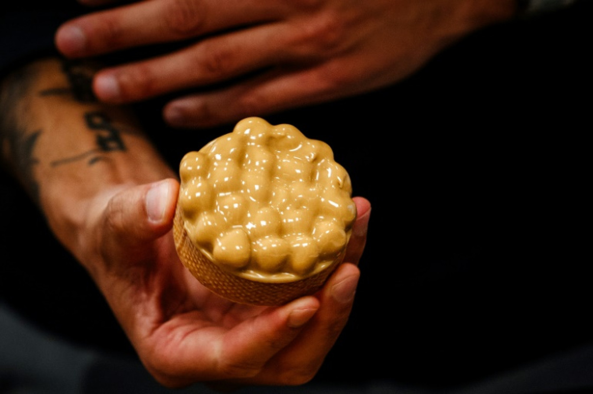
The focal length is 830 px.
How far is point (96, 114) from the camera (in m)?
0.502
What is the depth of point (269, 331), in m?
0.360
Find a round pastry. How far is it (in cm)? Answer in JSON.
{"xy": [262, 213], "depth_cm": 34.4}
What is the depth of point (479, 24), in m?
0.507
